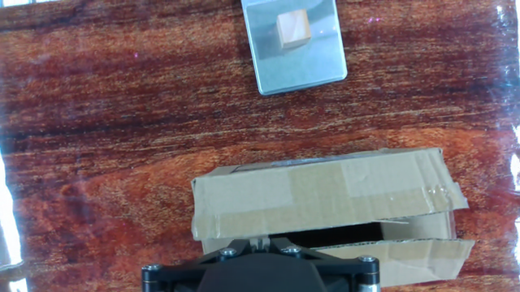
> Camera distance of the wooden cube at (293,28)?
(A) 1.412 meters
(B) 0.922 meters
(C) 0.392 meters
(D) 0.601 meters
C
